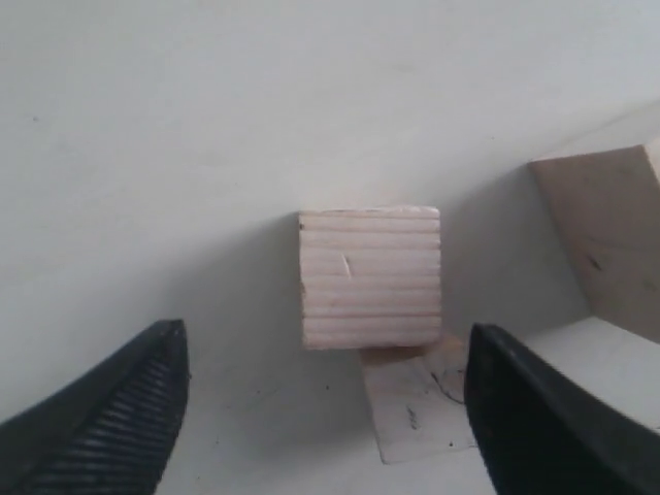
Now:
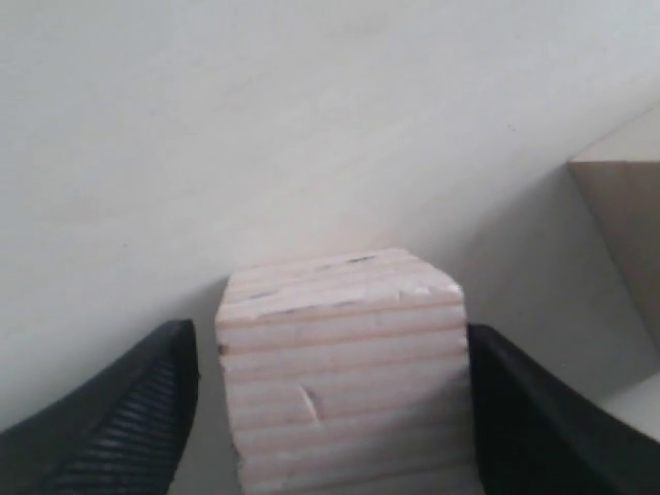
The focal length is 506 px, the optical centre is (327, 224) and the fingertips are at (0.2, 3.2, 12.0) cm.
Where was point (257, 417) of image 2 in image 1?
[316, 268]
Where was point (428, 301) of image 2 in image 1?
[419, 215]
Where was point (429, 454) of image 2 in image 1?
[414, 305]
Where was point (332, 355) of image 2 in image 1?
[362, 239]
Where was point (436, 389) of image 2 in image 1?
[421, 267]
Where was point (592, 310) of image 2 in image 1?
[539, 268]
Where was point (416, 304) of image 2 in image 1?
[412, 216]
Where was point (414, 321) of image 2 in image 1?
[410, 226]
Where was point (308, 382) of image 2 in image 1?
[347, 253]
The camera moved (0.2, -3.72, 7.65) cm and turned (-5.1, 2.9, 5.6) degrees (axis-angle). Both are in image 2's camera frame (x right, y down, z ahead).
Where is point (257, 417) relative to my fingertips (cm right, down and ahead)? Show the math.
Match in image 1: (316, 268)
Lens distortion: small
Without the rotation = (316, 268) rotated by (5.1, -2.9, -5.6) degrees = (293, 225)
Parallax in y = 225 - 417 = -192 px
Pixels from centre = 225 - 224 = 1 px
Depth = (focal length * move down - pixels from centre * move ahead) / parallax = (506 * (-3.72) - 1 * 7.65) / (-192) = (-1882.32 - 7.65) / (-192) = -1889.97 / (-192) = 9.8 cm
Right of the camera = (x - centre x) * depth / focal length = (257 - 327) * 9.8 / 506 = -1.4 cm
Down from the camera = (y - centre y) * depth / focal length = (417 - 224) * 9.8 / 506 = 3.7 cm
From the fingertips = (right, down, depth) - fingertips = (-1.4, 3.7, 9.8) - (0.2, 3.2, 12.0) = (-1.6, 0.5, -2.2) cm
If I closed now, would that point be between the fingertips? yes
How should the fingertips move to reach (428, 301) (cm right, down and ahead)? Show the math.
Match in image 1: (419, 215)
Lens distortion: small
Without the rotation = (419, 215) rotated by (5.1, -2.9, -5.6) degrees = (390, 162)
Parallax in y = 162 - 301 = -139 px
Pixels from centre = 162 - 224 = -62 px
Depth = (focal length * move down - pixels from centre * move ahead) / parallax = (506 * (-3.72) - (-62) * 7.65) / (-139) = (-1882.32 - (-474.3)) / (-139) = -1408.02 / (-139) = 10.1 cm
Right of the camera = (x - centre x) * depth / focal length = (428 - 327) * 10.1 / 506 = 2.0 cm
Down from the camera = (y - centre y) * depth / focal length = (301 - 224) * 10.1 / 506 = 1.5 cm
From the fingertips = (right, down, depth) - fingertips = (2.0, 1.5, 10.1) - (0.2, 3.2, 12.0) = (1.8, -1.7, -1.9) cm
If I closed now, would that point be between the fingertips? no
